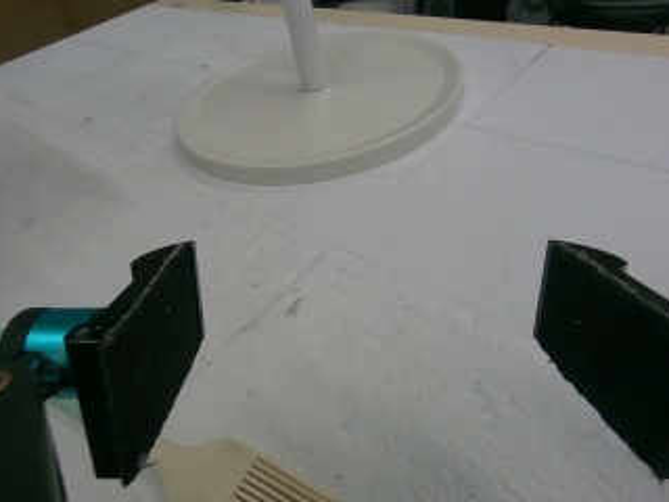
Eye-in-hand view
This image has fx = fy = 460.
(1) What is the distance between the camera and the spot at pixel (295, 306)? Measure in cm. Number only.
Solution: 19.6
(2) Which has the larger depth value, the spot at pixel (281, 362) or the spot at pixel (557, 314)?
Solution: spot at pixel (281, 362)
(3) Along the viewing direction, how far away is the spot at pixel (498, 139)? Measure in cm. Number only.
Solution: 26.6
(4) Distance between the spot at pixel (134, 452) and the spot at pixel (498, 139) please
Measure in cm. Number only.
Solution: 25.3
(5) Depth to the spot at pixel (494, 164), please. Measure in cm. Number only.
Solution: 24.9
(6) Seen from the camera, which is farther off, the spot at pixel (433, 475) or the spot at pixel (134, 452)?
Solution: spot at pixel (433, 475)
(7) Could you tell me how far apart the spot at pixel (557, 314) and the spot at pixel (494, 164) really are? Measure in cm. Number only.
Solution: 17.1
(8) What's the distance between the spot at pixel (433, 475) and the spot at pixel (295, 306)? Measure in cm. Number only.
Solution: 8.7
